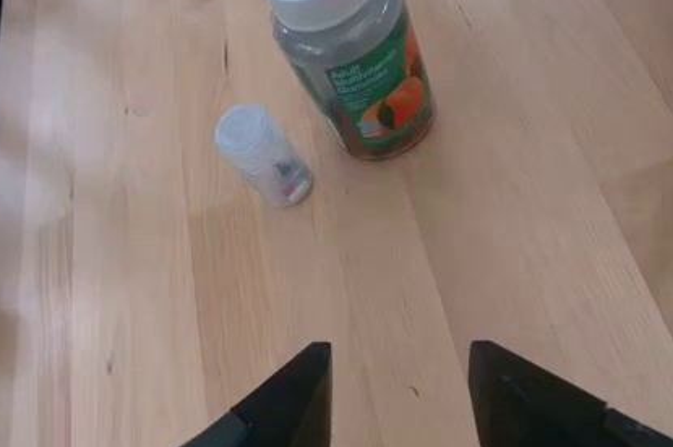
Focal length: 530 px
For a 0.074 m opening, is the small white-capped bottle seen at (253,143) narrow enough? yep
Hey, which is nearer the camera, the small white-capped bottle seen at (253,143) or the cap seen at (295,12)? cap
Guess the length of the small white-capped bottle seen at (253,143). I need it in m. 0.065
